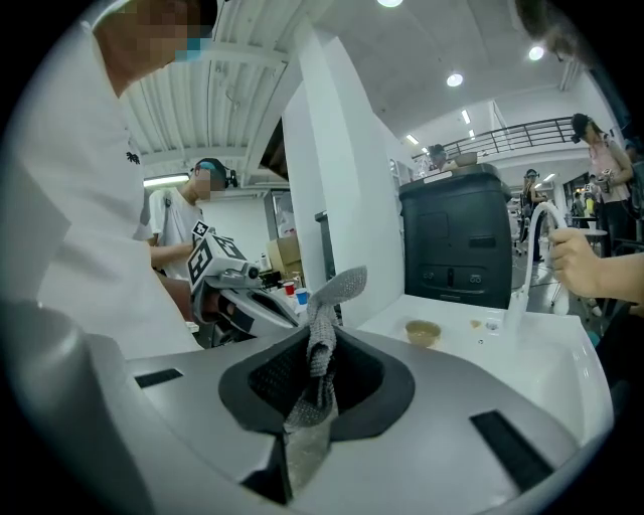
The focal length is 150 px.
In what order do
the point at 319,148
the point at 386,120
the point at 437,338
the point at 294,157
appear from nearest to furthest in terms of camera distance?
the point at 437,338, the point at 319,148, the point at 294,157, the point at 386,120

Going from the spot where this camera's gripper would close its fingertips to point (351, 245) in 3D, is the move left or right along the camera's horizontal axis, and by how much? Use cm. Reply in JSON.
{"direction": "right", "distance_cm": 12.7}

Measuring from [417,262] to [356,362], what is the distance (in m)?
0.822

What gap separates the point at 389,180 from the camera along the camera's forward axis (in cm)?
60.1

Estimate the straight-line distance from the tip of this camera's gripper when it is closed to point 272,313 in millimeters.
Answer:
70

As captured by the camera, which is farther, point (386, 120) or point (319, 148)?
point (386, 120)

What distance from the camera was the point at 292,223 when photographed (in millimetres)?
2273

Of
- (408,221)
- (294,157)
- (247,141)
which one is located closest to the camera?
(408,221)

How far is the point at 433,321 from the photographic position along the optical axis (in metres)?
0.432

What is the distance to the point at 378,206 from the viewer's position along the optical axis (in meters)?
0.548

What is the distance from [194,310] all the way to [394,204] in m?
0.733

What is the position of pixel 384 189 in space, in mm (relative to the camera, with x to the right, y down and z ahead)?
(266, -272, 575)

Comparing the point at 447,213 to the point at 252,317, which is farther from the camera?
the point at 447,213

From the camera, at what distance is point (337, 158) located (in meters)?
0.543

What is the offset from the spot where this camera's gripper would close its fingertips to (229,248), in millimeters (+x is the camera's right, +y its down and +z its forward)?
(-121, -62, 91)

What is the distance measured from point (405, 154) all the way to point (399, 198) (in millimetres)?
2529

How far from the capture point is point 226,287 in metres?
0.161

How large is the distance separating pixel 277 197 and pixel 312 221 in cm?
113.2

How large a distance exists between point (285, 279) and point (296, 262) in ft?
0.678

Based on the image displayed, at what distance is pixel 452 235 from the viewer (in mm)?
555

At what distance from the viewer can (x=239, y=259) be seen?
0.195m

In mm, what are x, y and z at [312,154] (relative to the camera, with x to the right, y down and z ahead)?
(-77, -961, 1296)

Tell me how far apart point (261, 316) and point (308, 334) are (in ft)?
0.261

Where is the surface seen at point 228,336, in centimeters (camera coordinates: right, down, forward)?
(-12.2, 10.8, 17.0)

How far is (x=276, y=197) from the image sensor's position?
7.101 feet

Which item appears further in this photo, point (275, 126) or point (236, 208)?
point (236, 208)

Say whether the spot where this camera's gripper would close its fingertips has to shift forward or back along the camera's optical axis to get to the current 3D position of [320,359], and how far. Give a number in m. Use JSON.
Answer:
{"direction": "back", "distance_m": 0.026}
